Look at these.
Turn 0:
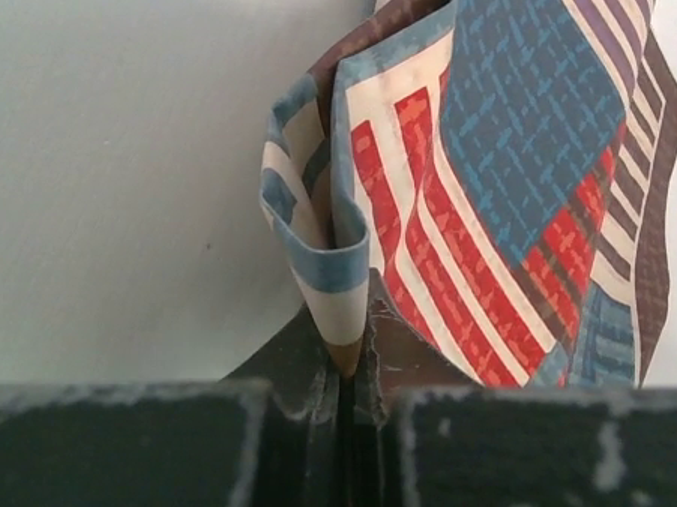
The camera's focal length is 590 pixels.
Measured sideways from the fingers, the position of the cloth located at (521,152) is 2.5 inches right.
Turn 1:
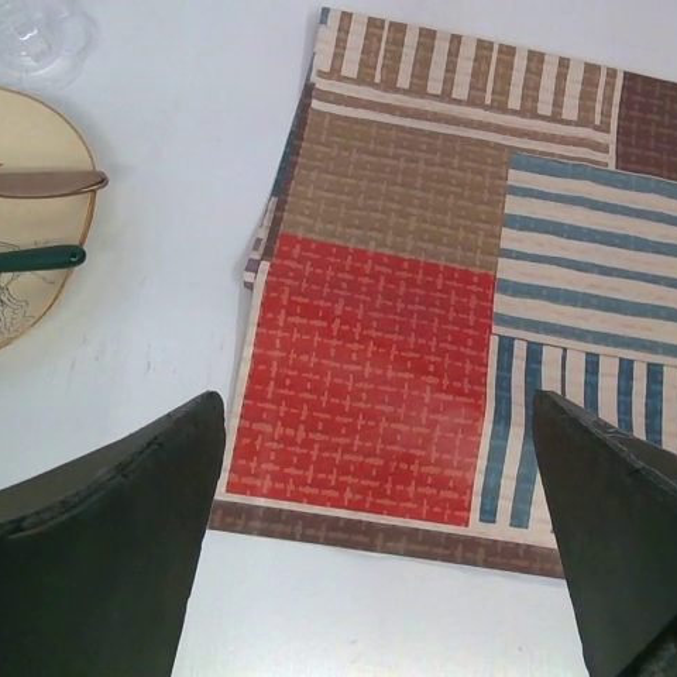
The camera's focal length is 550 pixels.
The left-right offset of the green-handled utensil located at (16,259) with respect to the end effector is 9.0 inches left.
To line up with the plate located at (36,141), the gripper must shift left.
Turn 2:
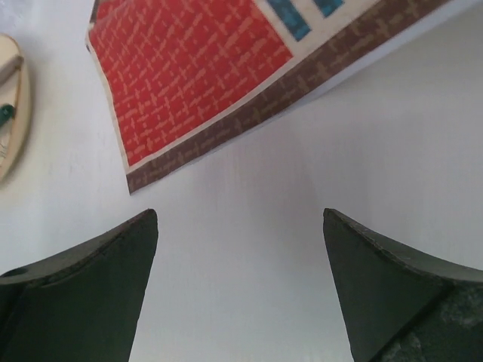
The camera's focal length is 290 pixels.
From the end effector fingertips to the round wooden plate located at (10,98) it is 12.1 inches.
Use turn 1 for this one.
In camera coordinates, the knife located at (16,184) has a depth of 14.2 inches.
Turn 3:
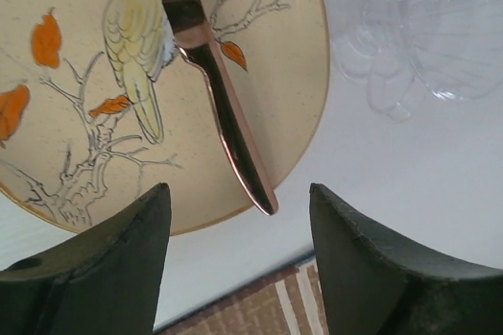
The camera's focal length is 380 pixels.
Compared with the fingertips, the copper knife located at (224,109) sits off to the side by 0.3 inches left.
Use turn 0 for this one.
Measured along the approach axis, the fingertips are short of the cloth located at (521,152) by 3.0 inches.
